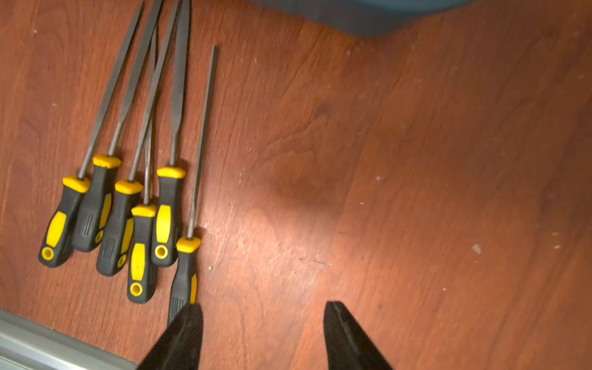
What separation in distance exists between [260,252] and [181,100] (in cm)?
10.7

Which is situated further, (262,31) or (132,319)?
(132,319)

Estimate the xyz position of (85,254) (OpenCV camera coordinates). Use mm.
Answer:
(-152, 47, 176)

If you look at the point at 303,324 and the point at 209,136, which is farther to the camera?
the point at 303,324

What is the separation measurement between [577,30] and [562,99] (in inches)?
1.45

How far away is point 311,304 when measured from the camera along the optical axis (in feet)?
0.610

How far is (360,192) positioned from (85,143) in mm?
188

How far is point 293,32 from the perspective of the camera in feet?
0.523

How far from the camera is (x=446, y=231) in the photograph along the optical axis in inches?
7.17

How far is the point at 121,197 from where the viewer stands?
0.158 metres

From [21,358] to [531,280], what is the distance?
370 mm

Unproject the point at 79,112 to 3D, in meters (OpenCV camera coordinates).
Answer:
(-0.147, -0.046, 0.161)

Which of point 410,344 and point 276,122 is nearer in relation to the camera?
point 276,122

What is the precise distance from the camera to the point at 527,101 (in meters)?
0.172

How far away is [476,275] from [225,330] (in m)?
0.173

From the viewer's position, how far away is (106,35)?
0.508 feet

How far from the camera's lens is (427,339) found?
0.193 metres

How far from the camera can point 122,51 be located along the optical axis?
15.4 cm

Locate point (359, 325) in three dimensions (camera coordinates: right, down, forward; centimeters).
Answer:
(2.0, 4.2, 9.0)

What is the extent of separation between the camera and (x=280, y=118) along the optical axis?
6.57 inches

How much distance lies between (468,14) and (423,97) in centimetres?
5.0
